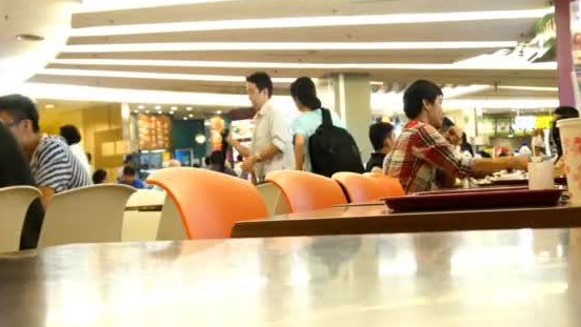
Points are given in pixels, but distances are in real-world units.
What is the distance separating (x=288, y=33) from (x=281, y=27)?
0.36 metres

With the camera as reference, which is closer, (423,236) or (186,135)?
(423,236)

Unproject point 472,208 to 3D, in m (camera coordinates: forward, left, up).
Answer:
(1.06, -0.30, -0.07)

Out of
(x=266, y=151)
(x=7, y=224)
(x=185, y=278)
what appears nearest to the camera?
(x=185, y=278)

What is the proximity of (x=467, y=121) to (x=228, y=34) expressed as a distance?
11778mm

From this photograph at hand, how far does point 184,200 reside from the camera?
1.13 metres

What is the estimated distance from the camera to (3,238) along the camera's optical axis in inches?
82.3

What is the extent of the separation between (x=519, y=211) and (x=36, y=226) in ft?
6.74

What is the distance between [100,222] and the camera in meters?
2.45

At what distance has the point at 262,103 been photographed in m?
3.98

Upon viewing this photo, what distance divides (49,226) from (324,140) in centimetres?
174

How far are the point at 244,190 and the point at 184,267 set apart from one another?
0.88 metres

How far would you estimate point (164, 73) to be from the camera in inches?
452

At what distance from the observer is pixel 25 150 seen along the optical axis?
3.08 m

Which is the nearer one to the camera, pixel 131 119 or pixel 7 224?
pixel 7 224

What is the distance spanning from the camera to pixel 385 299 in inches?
13.0

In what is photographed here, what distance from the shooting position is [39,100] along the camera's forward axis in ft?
43.2

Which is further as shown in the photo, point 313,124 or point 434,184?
point 313,124

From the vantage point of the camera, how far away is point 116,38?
8.50 m

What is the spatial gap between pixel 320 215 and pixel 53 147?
2.15m

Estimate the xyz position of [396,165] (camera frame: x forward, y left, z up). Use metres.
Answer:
(2.65, -0.43, -0.01)

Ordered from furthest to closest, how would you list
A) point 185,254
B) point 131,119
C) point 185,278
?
point 131,119
point 185,254
point 185,278

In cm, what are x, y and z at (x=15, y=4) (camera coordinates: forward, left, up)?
(671, 282, 163)
